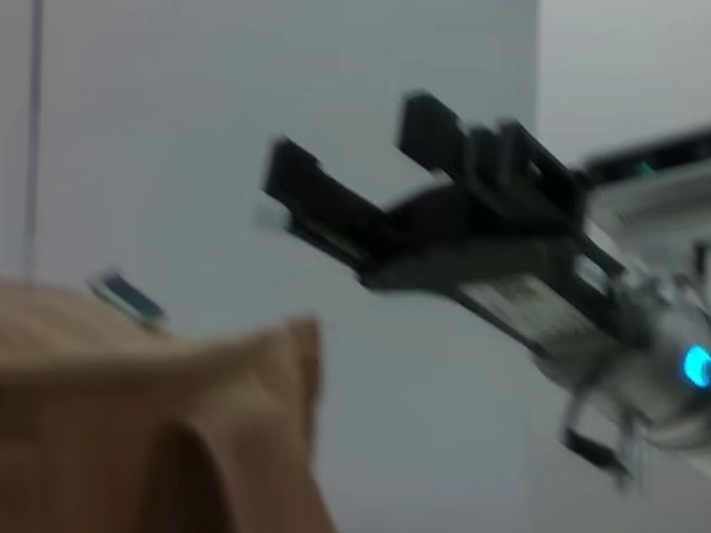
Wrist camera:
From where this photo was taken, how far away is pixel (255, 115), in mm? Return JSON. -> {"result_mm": 960}
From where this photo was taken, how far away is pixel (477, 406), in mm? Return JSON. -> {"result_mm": 929}
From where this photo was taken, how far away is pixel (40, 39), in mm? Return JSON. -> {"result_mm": 1003}
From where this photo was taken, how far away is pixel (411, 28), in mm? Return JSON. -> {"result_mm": 929}
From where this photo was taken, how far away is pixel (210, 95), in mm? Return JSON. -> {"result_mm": 969}
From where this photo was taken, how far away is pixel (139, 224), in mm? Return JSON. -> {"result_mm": 985}
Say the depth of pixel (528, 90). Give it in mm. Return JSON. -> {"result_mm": 911}
